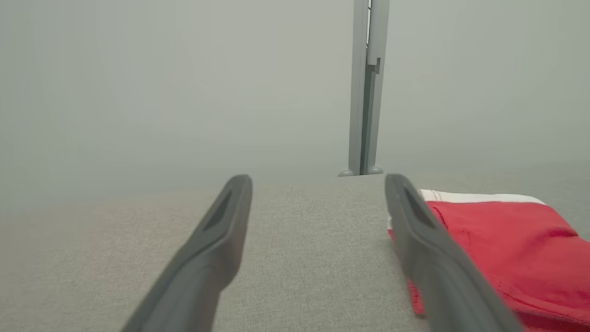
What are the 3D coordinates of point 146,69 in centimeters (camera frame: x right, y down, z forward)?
(-28.5, -18.7, 66.3)

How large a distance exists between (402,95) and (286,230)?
0.51m

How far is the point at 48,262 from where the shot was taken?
1.108ft

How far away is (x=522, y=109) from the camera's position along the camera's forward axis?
772 millimetres

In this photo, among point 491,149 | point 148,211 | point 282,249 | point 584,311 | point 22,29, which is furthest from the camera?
point 491,149

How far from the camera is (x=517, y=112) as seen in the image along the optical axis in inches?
30.55

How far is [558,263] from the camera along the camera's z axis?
22.2cm

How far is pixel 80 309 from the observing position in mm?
276

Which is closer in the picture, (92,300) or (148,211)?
(92,300)

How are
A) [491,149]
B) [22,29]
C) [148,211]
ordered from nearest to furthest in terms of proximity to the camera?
[148,211] → [22,29] → [491,149]

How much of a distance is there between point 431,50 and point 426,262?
2.418 ft

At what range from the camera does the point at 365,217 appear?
1.241 ft

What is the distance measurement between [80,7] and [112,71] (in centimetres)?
11.8

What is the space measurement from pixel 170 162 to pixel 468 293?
0.75 meters

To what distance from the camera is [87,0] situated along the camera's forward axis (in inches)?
23.79

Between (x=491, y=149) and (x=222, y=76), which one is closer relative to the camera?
(x=222, y=76)

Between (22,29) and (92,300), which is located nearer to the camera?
(92,300)

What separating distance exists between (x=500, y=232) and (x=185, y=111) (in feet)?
2.03

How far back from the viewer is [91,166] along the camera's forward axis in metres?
0.73

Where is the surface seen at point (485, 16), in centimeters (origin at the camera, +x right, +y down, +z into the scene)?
(41.1, -32.3, 67.8)

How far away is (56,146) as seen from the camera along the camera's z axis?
0.70m

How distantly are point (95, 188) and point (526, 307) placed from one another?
0.80 m

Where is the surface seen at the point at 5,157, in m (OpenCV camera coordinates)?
(-0.579, -0.018, 0.701)
